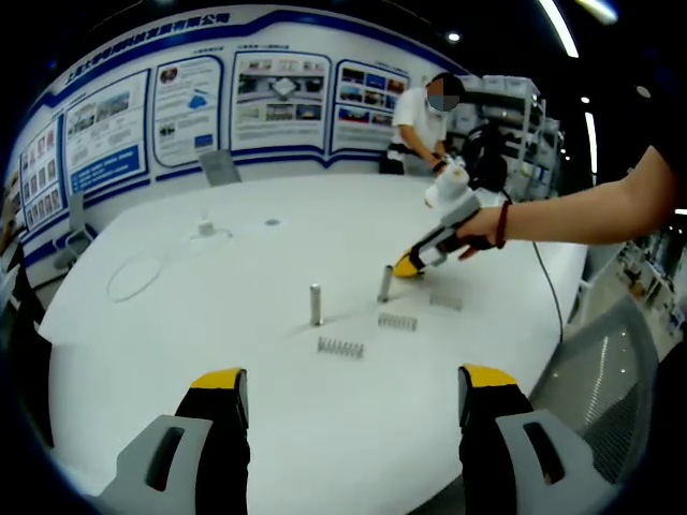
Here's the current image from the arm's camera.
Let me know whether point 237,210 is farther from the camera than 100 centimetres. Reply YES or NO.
NO

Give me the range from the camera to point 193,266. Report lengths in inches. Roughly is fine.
14 inches

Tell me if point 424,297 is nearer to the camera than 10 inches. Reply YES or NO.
NO

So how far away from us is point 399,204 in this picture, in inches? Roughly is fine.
30 inches

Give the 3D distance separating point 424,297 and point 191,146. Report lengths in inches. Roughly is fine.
86 inches

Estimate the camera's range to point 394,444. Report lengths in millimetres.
157 millimetres

